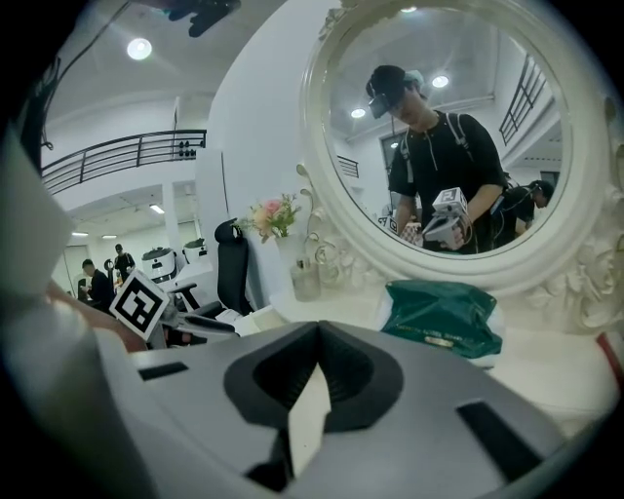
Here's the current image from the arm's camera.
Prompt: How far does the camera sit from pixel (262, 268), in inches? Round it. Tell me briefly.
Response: Looking through the camera, pixel (262, 268) is about 33 inches away.

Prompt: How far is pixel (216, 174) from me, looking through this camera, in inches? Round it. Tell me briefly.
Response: The range from the camera to pixel (216, 174) is 47 inches.

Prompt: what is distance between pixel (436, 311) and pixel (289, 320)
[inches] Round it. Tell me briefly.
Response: Measured point to point, pixel (436, 311) and pixel (289, 320) are 10 inches apart.

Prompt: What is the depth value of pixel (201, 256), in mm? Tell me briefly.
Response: Pixel (201, 256) lies at roughly 2010 millimeters from the camera.

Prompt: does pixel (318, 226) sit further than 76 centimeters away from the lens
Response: No.

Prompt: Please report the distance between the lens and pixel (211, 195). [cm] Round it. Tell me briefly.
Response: The distance between the lens and pixel (211, 195) is 117 centimeters.

